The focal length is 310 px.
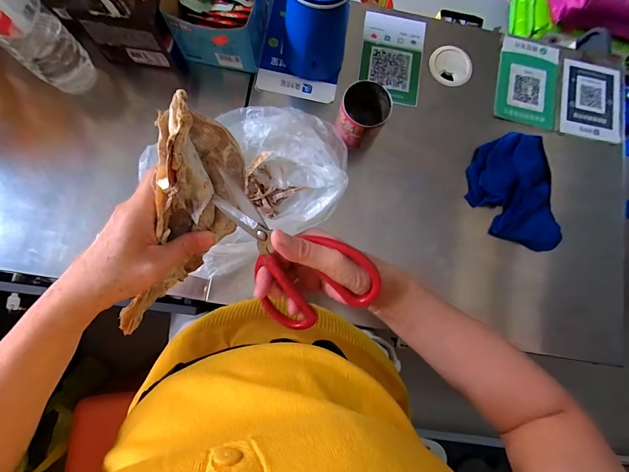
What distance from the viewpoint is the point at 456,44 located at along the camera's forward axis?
1.629ft

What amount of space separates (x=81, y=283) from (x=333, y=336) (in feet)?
0.763

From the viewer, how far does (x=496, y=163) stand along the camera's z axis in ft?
1.499

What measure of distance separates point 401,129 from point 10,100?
70.3 centimetres

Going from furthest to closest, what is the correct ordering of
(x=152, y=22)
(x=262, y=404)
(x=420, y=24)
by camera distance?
(x=420, y=24) → (x=152, y=22) → (x=262, y=404)

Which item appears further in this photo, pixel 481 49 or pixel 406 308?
pixel 481 49

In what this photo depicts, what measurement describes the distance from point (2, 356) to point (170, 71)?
16.15 inches

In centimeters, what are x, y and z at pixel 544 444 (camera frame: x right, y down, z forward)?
(18.8, 17.0, 25.0)

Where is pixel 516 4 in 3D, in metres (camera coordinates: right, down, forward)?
(0.917, -1.053, 1.391)

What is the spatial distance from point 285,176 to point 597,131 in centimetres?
52.2

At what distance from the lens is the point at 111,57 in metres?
0.447

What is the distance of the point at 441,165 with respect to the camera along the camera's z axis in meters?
0.456

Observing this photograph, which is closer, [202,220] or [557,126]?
[202,220]

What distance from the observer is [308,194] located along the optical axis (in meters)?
0.420

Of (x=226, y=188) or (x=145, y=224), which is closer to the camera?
(x=145, y=224)

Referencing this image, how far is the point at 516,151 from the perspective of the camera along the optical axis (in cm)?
44.7

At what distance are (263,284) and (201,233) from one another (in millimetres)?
70

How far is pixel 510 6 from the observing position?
1436 mm

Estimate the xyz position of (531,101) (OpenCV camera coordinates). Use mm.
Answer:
(351, -218, 495)

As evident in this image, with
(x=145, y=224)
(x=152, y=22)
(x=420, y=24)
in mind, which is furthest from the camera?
(x=420, y=24)

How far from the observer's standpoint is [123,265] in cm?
23.2

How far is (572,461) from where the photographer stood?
0.236 m

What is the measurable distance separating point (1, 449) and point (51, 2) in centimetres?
49.6
